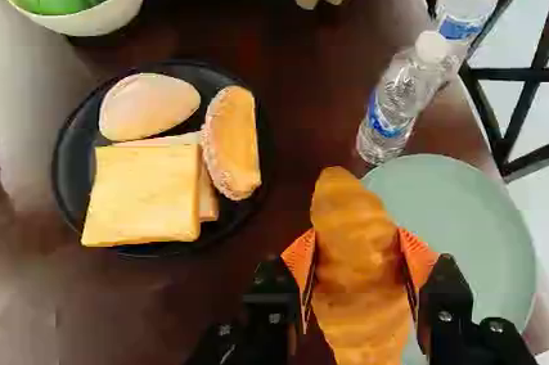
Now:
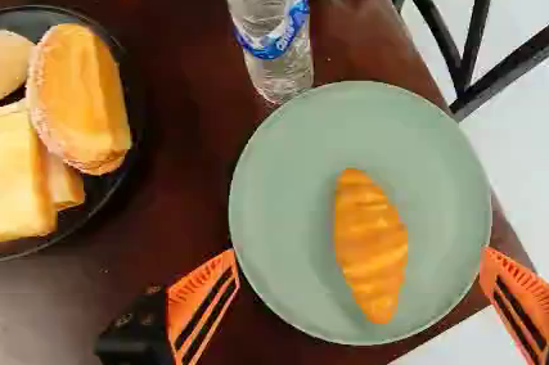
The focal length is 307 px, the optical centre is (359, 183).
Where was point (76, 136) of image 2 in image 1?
[235, 170]
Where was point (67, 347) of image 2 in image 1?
[183, 337]
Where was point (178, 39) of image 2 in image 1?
[301, 103]
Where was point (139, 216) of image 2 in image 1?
[256, 237]
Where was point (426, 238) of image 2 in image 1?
[481, 291]
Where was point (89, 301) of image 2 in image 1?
[207, 301]
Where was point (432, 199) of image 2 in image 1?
[488, 259]
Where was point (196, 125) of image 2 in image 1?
[307, 171]
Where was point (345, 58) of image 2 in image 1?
[426, 135]
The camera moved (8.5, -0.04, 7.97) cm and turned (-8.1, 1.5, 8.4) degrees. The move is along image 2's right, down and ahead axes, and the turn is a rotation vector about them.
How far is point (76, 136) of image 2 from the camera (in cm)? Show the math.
Match in image 1: (235, 170)
Lens distortion: too large to triangulate
Estimated depth ≈ 24.8 cm
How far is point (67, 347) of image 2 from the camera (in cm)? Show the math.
Match in image 1: (183, 337)
Lens distortion: too large to triangulate
Estimated depth ≈ 26.4 cm
